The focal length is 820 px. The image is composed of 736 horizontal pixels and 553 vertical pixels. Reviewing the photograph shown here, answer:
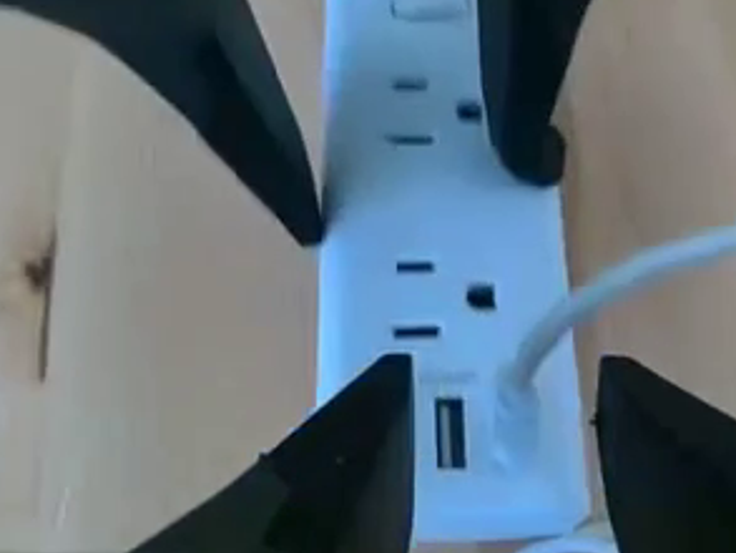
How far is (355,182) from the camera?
167 millimetres

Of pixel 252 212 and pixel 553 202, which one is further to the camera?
pixel 252 212

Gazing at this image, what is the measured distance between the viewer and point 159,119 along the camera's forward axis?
0.218 meters

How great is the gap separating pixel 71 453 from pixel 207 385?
33 millimetres

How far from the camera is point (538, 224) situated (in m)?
0.164

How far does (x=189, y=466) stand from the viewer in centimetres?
18.6

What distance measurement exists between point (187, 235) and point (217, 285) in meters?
0.016

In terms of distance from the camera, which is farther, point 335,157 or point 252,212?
point 252,212

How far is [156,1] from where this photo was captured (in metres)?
0.118

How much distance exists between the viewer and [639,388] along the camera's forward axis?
0.297 feet

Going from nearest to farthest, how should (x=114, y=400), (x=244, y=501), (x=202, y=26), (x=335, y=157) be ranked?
(x=244, y=501) < (x=202, y=26) < (x=335, y=157) < (x=114, y=400)

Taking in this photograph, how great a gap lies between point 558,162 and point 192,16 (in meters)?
0.080

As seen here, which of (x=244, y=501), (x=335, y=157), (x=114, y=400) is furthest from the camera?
(x=114, y=400)

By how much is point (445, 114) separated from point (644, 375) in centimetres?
9.0

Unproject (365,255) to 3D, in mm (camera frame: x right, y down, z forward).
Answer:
(0, -4, 162)

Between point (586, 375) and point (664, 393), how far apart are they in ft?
0.313

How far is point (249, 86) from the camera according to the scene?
138mm

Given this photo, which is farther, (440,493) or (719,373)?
(719,373)

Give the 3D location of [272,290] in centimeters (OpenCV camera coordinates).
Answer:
(-2.2, 0.3, 19.8)

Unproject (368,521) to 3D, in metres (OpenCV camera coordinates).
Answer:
(0.000, 0.020, 0.068)

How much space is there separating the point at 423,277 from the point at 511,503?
0.046 meters

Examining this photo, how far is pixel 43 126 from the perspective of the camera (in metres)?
0.220

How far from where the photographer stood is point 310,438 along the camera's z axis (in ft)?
0.260
